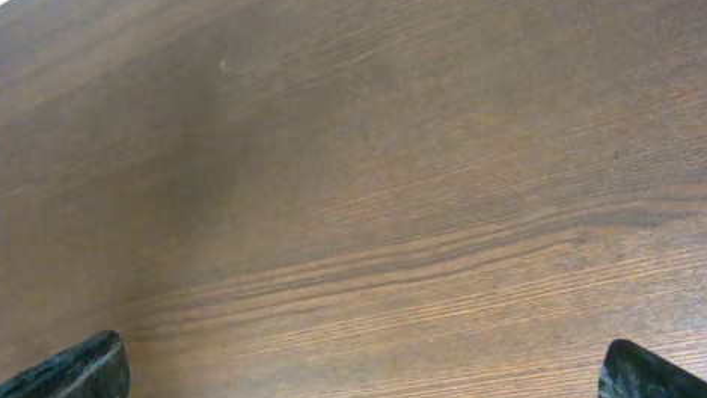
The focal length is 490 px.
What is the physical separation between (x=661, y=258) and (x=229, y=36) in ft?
1.249

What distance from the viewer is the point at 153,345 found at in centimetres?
42.9

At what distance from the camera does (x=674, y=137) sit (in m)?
0.297

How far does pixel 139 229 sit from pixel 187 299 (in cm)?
8.5

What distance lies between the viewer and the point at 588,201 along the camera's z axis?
1.020ft

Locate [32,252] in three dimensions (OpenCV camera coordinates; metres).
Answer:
(-0.324, 0.054, 0.502)

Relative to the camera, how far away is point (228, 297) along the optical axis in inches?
15.99

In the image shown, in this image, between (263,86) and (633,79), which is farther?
(263,86)

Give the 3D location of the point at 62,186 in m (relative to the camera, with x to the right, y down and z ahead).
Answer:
(-0.292, -0.013, 0.498)

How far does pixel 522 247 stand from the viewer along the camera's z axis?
1.061 ft

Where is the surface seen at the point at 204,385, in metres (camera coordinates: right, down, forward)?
(-0.121, 0.152, 0.404)

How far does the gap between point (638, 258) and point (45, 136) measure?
55.4cm

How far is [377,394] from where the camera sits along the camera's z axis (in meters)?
0.348

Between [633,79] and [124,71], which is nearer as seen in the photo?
[633,79]

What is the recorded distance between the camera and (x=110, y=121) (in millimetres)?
484

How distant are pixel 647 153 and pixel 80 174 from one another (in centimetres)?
49.4

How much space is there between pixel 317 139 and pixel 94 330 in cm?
27.6

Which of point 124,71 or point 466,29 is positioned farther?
point 124,71

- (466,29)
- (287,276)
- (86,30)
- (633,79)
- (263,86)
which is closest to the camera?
(633,79)

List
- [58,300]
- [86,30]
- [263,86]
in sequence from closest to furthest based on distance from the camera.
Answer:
1. [263,86]
2. [58,300]
3. [86,30]

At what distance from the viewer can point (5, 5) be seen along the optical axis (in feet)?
1.885

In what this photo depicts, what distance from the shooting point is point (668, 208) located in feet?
0.962

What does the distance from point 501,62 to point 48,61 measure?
1.562ft
